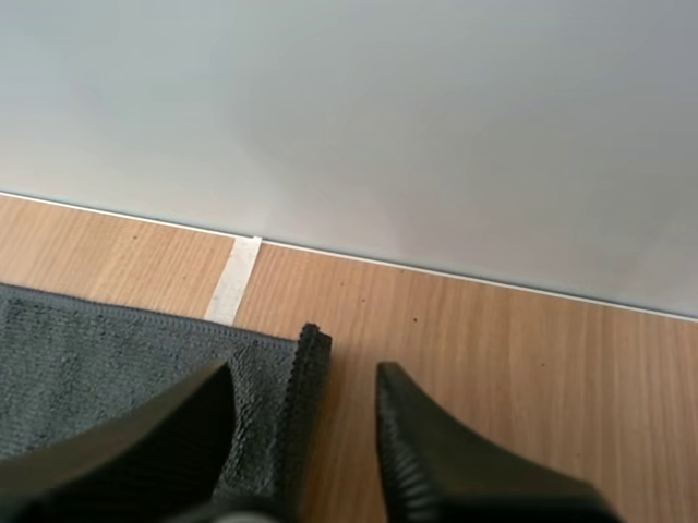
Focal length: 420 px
Estimate the short white tape strip's real width, not how big it looks in the image. Give it in mm. Reply in plain English.
Answer:
The short white tape strip: about 11 millimetres.
Can u tell how long the short white tape strip is
Give it in mm. Reply in plain English.
Answer:
It comes to about 36 millimetres.
In this picture, how far from the camera is the short white tape strip in mm? Reply in plain English.
Answer:
Looks like 167 millimetres.
